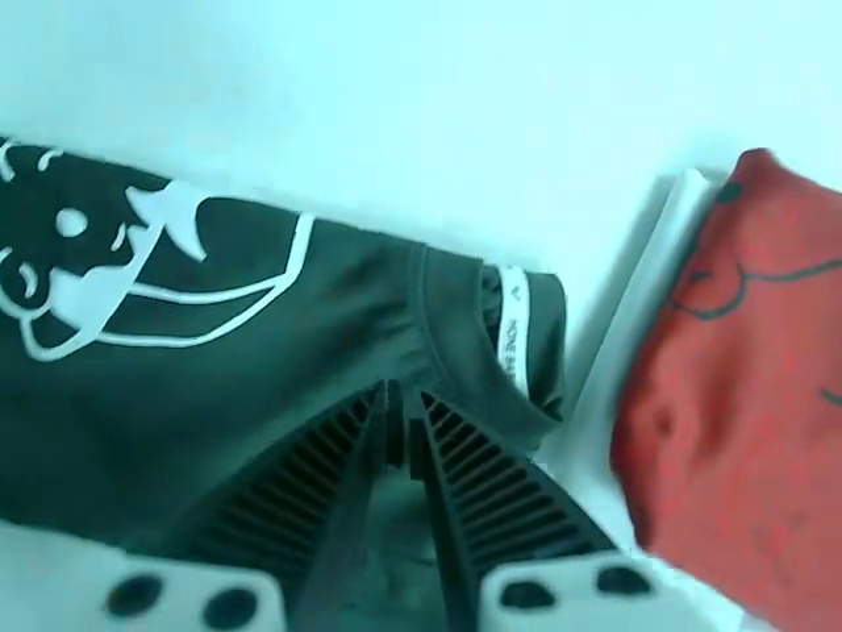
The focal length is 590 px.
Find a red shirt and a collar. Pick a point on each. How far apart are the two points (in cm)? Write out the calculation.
Red shirt: at (737, 396), depth ≈ 20.5 cm
Collar: at (520, 331), depth ≈ 21.6 cm
Gap in the image plane ≈ 7.6 cm
Depth gap = 21.6 - 20.5 = 1.1 cm
Straight-line distance = √(gap in the image plane² + depth gap²) = √(7.6² + 1.1²) = 7.7 cm
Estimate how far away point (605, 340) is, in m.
0.230
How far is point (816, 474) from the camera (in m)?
0.212
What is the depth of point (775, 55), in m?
0.229
